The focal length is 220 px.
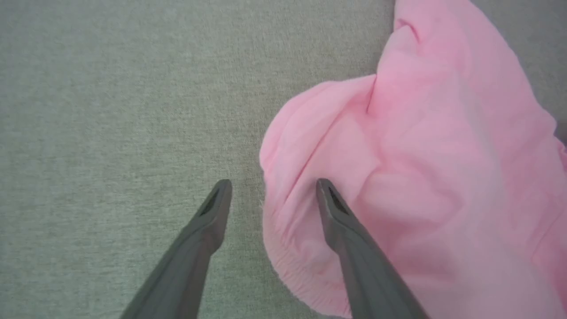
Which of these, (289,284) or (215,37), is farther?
(215,37)

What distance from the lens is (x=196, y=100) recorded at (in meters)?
0.142

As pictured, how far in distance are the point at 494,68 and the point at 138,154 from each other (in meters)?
0.247

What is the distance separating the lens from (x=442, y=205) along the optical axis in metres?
0.102

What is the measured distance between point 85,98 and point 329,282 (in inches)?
7.22

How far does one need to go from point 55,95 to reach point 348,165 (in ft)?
0.625

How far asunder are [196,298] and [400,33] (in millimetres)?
191

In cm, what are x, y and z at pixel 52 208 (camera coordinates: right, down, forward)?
(-12.8, 3.1, 11.5)

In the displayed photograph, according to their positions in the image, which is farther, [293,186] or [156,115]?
[156,115]

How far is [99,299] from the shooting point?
106mm

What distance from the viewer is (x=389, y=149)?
11.6 centimetres

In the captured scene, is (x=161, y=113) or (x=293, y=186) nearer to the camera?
(x=293, y=186)

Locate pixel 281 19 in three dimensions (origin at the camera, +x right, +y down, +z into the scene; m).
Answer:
(-0.002, -0.109, 0.176)

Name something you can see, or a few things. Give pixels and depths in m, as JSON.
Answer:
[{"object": "cloth", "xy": [421, 177], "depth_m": 0.109}]

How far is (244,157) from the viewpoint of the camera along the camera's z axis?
0.132m

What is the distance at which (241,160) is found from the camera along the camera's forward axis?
0.432 ft

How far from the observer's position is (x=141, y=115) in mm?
136

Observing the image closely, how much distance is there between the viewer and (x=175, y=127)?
13.5 cm
